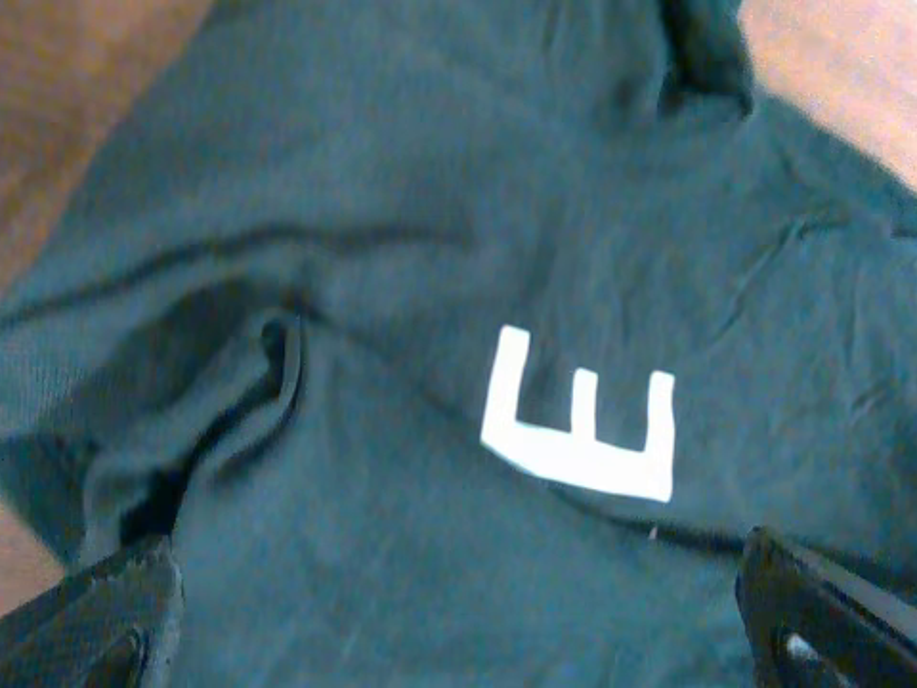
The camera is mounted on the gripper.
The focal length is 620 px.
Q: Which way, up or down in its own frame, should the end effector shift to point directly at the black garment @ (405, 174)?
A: up
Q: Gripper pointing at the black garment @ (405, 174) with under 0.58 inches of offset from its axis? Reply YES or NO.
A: NO
